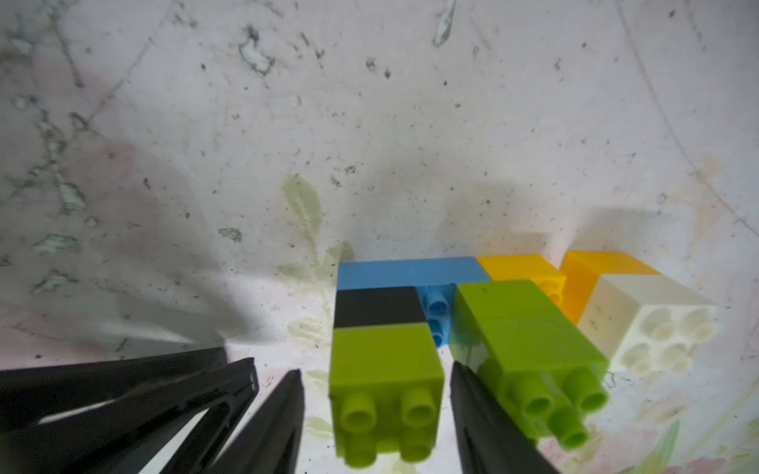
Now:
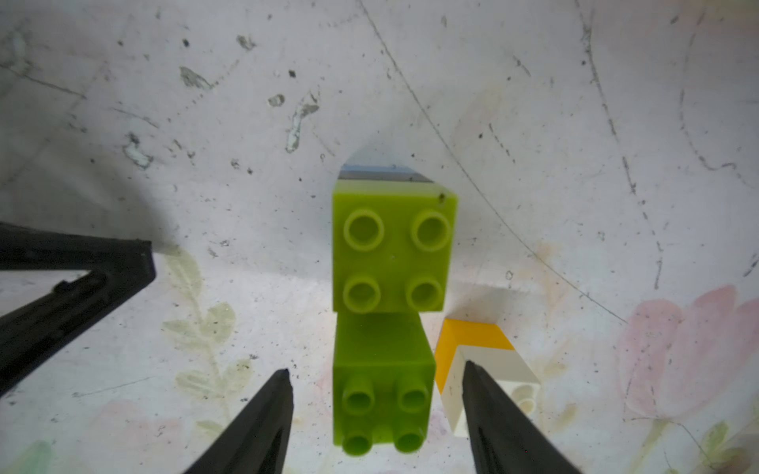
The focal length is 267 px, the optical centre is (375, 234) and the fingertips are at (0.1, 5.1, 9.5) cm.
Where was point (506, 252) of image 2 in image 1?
[665, 171]
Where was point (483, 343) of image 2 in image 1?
[631, 270]
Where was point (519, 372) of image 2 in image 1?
[687, 295]
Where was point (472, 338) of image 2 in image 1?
[615, 267]
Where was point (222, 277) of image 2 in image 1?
[344, 211]
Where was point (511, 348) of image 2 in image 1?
[663, 275]
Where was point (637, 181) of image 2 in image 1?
out of view
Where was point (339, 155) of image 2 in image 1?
[495, 47]
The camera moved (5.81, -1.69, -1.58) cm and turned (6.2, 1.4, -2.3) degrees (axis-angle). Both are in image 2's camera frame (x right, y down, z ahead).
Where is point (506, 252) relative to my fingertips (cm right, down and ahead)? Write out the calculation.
In image 1: (665, 171)
Lens distortion: small
Without the rotation = (665, 171) rotated by (-6.2, -1.4, 2.3) degrees = (648, 213)
Disparity in x = 648 − 506 = 142 px
Pixels from centre = 648 − 375 = 273 px
Depth = (focal length × move right − pixels from centre × move ahead) ÷ disparity = (267 × 5.81 − 273 × (-1.58)) ÷ 142 = (1551.27 − (-431.34)) ÷ 142 = 1982.61 ÷ 142 = 14.0 cm
Right of the camera = (x − centre x) × depth ÷ focal length = (506 − 375) × 14.0 ÷ 267 = 6.9 cm
Down from the camera = (y − centre y) × depth ÷ focal length = (252 − 234) × 14.0 ÷ 267 = 0.9 cm
Offset = (right, down, depth) − fingertips = (6.9, 0.9, 14.0) − (0.1, 5.1, 9.5) = (6.8, -4.2, 4.5) cm
Would closing now pinch that exact spot? no
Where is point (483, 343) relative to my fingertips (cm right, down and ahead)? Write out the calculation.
In image 1: (631, 270)
Lens distortion: small
Without the rotation = (631, 270) rotated by (-6.2, -1.4, 2.3) degrees = (622, 309)
Disparity in x = 622 − 483 = 139 px
Pixels from centre = 622 − 375 = 247 px
Depth = (focal length × move right − pixels from centre × move ahead) ÷ disparity = (267 × 5.81 − 247 × (-1.58)) ÷ 139 = (1551.27 − (-390.26)) ÷ 139 = 1941.53 ÷ 139 = 14.0 cm
Right of the camera ≈ 5.7 cm
Down from the camera ≈ 5.3 cm
Offset = (right, down, depth) − fingertips = (5.7, 5.3, 14.0) − (0.1, 5.1, 9.5) = (5.6, 0.2, 4.5) cm
Would closing now pinch that exact spot? no
